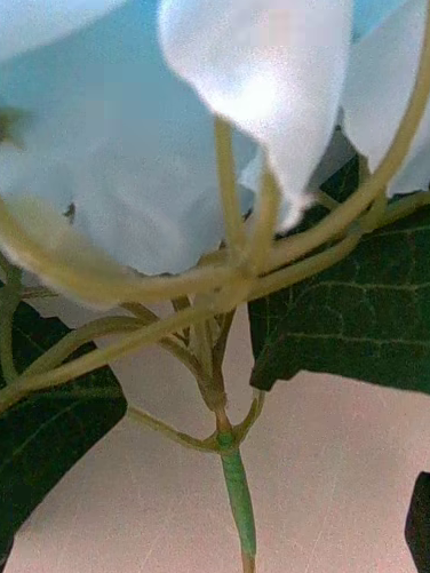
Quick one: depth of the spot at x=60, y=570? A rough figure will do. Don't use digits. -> one hundred eleven millimetres
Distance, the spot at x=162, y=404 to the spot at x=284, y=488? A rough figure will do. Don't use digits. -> forty-one millimetres
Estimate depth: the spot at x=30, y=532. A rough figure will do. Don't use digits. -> one hundred seven millimetres
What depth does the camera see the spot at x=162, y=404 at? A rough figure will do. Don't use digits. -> one hundred four millimetres
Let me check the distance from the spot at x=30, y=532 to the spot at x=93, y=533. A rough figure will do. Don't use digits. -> fifteen millimetres
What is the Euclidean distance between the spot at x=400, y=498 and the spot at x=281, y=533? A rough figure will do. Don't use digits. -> thirty-four millimetres
